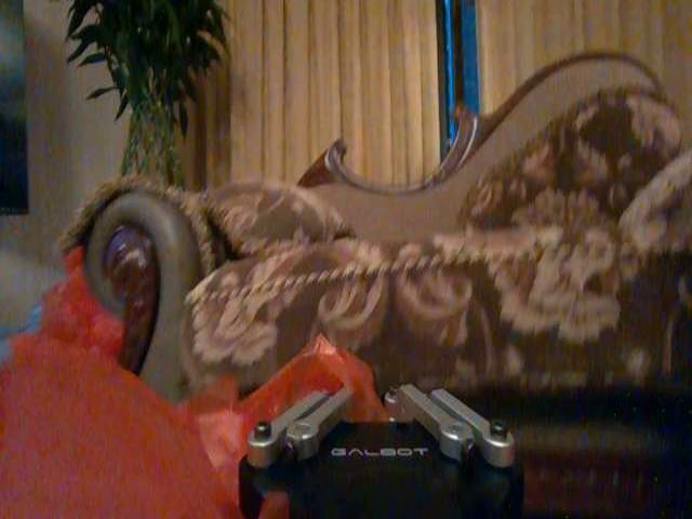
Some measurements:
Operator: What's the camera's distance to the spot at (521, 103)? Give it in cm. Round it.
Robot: It's roughly 154 centimetres from the lens.
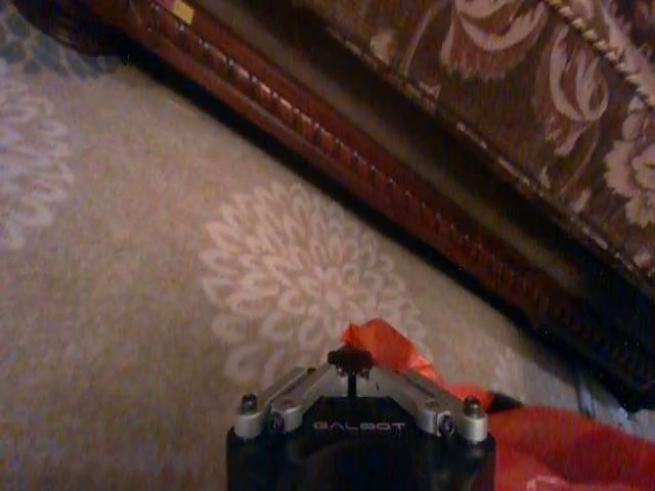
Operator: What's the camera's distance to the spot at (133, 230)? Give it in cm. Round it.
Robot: It's roughly 44 centimetres from the lens.
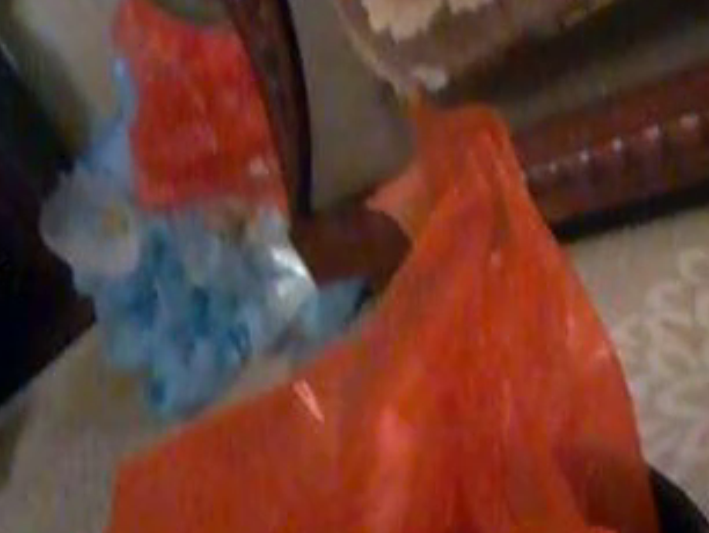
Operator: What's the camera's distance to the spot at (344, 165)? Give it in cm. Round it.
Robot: It's roughly 98 centimetres from the lens.
